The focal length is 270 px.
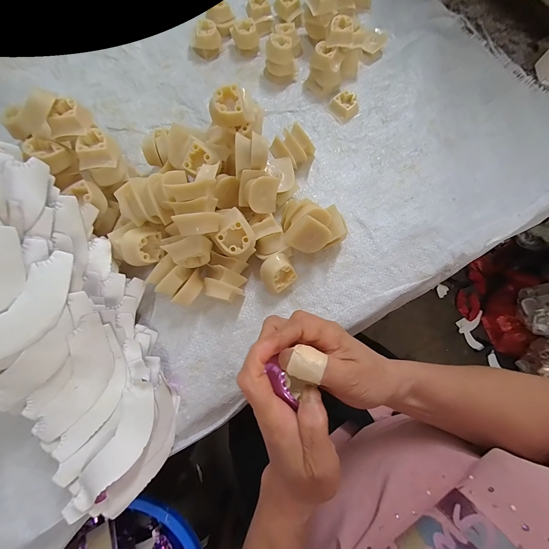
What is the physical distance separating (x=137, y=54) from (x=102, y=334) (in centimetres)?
43.6

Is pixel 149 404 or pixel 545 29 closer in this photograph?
pixel 149 404

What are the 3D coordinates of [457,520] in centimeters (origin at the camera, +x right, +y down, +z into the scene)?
(12.1, 16.3, 17.6)

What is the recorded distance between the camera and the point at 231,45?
16.82 inches

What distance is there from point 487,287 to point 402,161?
0.96m

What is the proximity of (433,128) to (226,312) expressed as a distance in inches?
15.50

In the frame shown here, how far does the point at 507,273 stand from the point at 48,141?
4.464ft

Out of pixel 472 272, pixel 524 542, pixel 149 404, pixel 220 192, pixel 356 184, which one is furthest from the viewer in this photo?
pixel 472 272

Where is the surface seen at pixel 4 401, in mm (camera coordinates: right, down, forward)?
(-227, 106, 224)

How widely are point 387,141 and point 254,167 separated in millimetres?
222

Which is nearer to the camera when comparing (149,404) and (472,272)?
(149,404)

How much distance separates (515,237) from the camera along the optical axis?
997mm

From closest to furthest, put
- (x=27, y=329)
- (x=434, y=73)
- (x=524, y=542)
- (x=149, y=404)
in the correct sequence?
(x=524, y=542)
(x=27, y=329)
(x=149, y=404)
(x=434, y=73)

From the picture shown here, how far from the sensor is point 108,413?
25.2cm

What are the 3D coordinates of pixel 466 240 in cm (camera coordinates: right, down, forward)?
(24.8, -4.4, 34.3)

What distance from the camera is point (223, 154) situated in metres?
0.32

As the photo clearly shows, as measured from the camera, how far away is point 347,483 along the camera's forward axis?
25.0 cm

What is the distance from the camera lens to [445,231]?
0.34m

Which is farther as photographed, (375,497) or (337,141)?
(337,141)

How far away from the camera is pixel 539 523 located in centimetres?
15.7

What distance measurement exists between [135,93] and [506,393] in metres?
0.57

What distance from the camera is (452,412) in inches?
9.27

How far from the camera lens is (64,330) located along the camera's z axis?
0.23m
